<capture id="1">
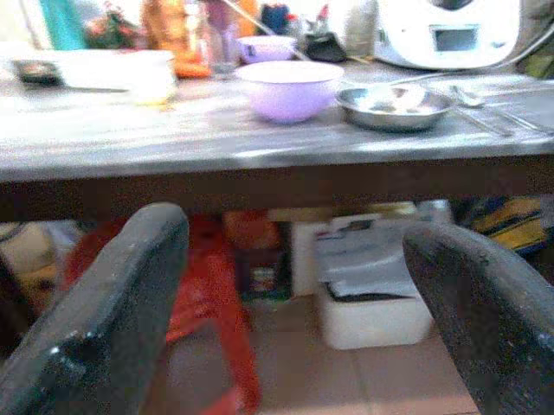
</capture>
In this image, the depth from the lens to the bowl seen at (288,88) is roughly 429 mm.
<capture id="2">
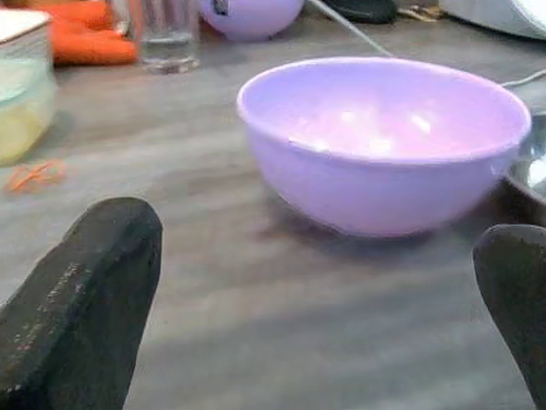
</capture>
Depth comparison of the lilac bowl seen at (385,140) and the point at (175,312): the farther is the lilac bowl seen at (385,140).
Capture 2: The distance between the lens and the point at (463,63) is 532 mm.
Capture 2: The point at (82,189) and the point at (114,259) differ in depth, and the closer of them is the point at (114,259).
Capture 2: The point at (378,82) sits 310 mm from the camera.
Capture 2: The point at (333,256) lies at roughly 245 mm from the camera.
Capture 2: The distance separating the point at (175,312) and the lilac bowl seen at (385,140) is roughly 163 mm.
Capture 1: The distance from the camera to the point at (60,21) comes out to 725 mm.
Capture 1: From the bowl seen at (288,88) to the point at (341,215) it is 627 mm.
